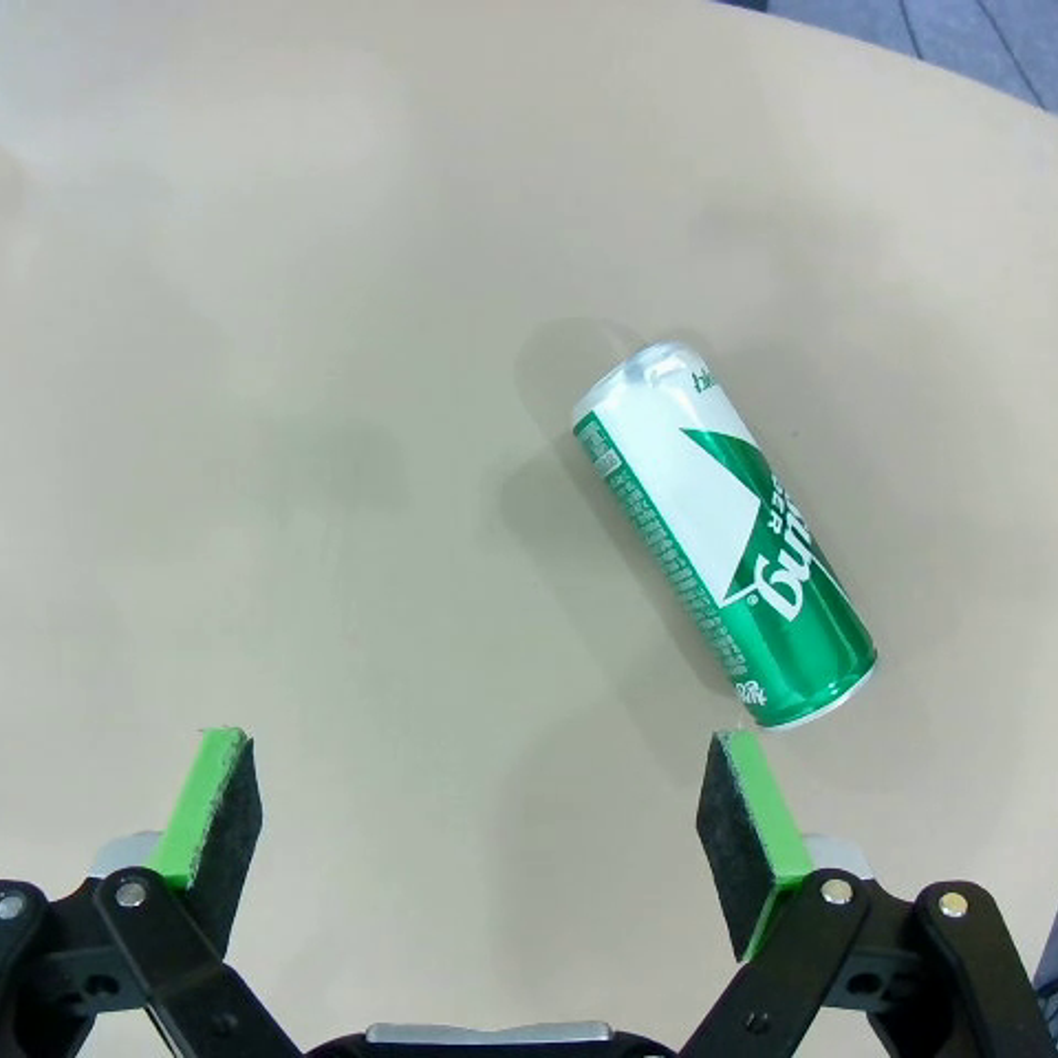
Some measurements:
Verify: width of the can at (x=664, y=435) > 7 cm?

No.

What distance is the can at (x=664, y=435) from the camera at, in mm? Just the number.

254

